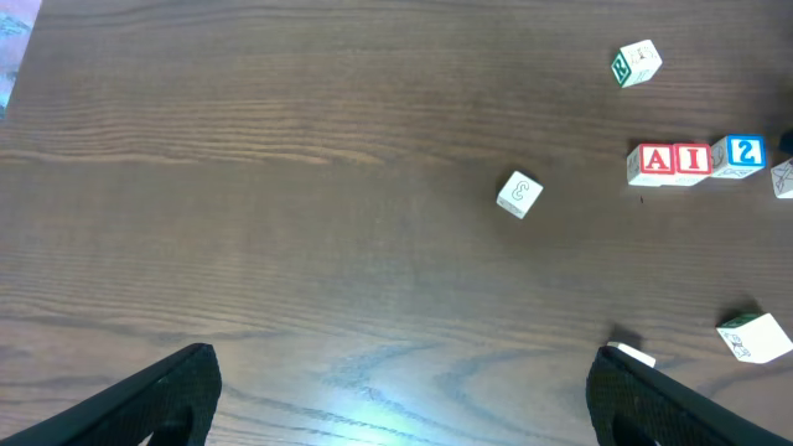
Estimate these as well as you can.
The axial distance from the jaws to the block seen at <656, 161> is 11.0 inches.
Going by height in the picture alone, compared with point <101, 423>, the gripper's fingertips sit higher.
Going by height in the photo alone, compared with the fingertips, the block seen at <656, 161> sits higher.
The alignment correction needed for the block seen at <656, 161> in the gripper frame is 9.2 inches to the right and 1.5 inches down.
